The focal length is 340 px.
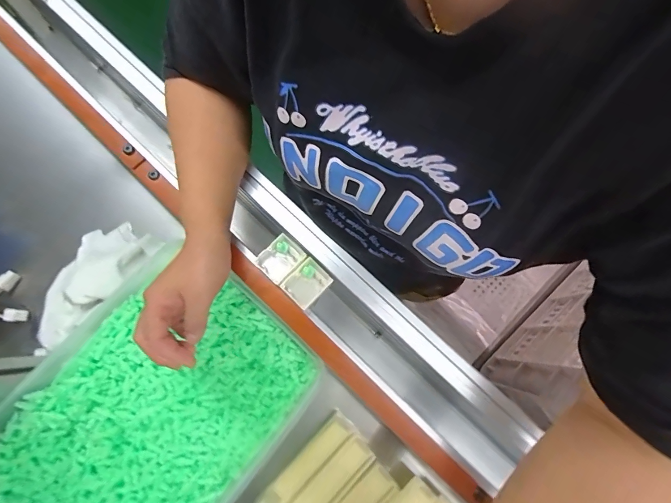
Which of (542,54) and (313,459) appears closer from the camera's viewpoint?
(542,54)

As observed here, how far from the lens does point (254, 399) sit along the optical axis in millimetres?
414

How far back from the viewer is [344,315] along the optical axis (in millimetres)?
538

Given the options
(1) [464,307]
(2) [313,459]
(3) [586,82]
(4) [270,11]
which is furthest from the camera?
(1) [464,307]

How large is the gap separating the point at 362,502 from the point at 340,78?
1.510 ft

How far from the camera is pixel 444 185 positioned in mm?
229

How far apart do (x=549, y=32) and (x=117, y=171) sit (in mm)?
1390

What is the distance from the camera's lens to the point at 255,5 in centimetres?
20.8

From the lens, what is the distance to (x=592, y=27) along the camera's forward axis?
0.467 ft

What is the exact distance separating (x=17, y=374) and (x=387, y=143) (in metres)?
0.44

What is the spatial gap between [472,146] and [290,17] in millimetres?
132

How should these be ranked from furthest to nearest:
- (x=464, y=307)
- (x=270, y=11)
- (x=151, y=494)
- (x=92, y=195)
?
(x=92, y=195) → (x=464, y=307) → (x=151, y=494) → (x=270, y=11)

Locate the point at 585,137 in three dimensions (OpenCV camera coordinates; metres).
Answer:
(0.121, -0.055, 0.166)

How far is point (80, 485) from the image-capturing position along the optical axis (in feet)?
1.21

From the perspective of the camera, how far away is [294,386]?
0.41 metres

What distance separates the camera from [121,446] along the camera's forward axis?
0.39 meters

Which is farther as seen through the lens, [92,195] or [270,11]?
[92,195]

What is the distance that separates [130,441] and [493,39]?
49.8 cm

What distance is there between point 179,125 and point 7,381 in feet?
1.03

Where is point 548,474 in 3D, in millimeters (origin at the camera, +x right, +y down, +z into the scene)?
(161, 168, 259)

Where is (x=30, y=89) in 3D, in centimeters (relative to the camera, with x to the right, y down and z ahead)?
(-82.2, -43.7, 92.7)

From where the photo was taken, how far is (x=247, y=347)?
41.1cm
